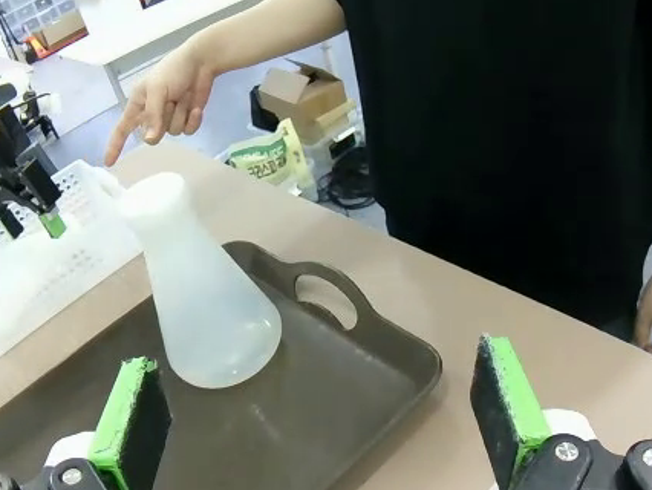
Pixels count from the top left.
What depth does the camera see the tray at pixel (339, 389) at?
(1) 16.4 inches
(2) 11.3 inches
1
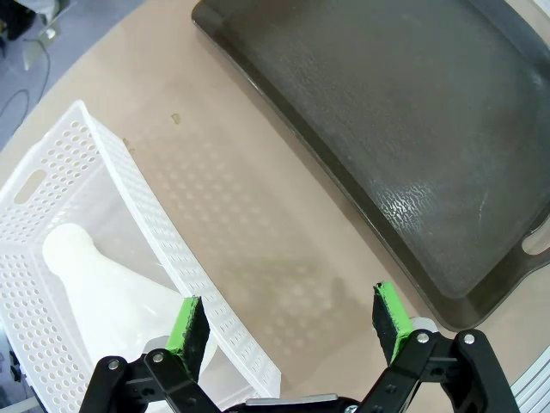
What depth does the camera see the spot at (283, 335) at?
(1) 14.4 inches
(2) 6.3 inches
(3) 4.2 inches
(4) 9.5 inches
4
